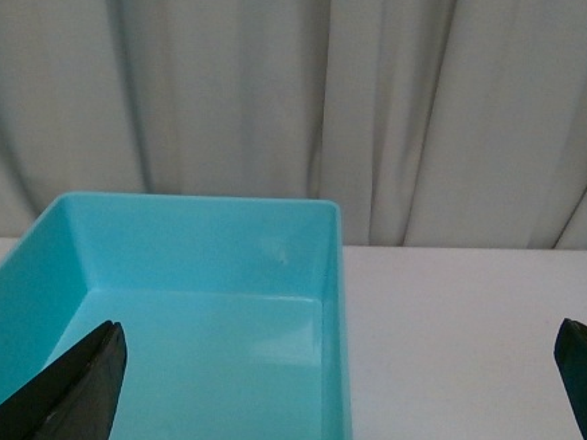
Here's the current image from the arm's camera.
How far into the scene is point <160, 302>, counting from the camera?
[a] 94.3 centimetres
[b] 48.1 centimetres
b
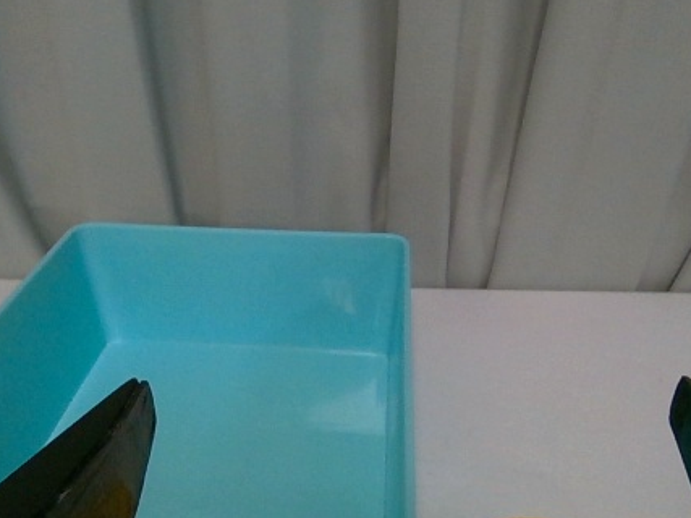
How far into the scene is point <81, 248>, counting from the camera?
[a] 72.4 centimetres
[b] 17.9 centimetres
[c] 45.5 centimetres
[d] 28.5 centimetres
c
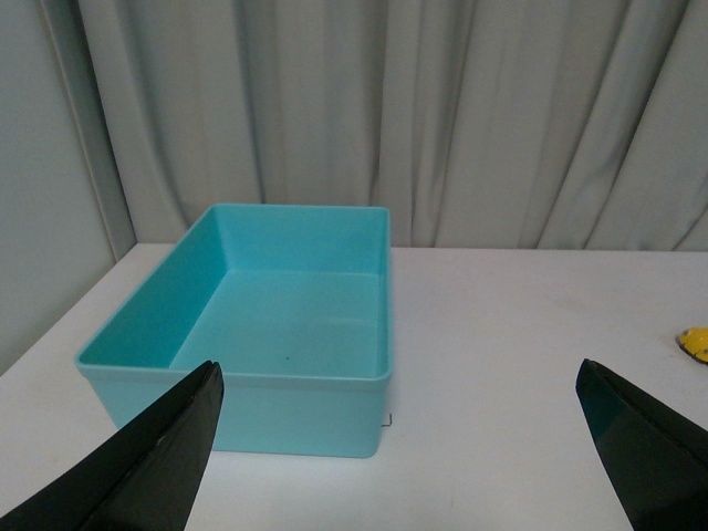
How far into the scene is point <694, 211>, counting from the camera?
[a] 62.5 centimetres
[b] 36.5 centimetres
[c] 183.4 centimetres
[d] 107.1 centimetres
a
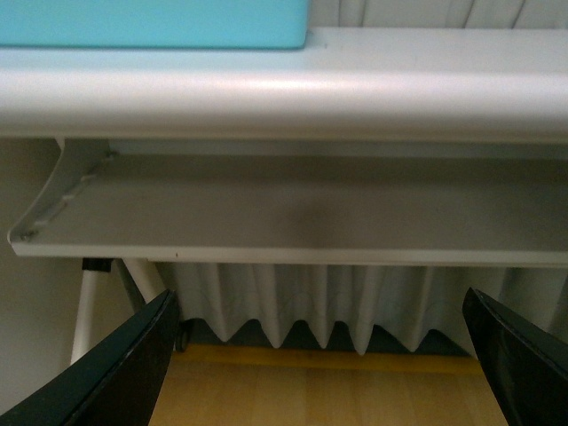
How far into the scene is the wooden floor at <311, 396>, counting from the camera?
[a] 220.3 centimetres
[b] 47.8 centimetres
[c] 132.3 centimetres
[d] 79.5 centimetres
d
